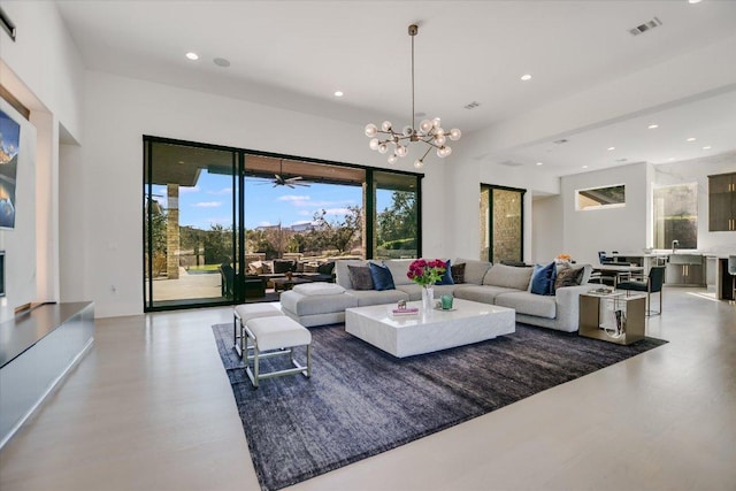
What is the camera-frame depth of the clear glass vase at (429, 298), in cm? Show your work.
Opposite edges: (427, 285), (428, 310)
True size parallel to the image plane ≈ 30.0 cm
Size in pixels = sqrt((428 - 427)^2 + (310 - 285)^2) = 25 px
Focal length ≈ 350 px
Depth = focal length * true size / size in pixels = 350 * 30.0 / 25 = 420.0 cm
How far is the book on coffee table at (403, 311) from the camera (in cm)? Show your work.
Opposite edges: (391, 312), (419, 311)
True size parallel to the image plane ≈ 31.0 cm
Size in pixels = sqrt((419 - 391)^2 + (312 - 311)^2) = 28 px
Depth = focal length * true size / size in pixels = 350 * 31.0 / 28 = 387.5 cm
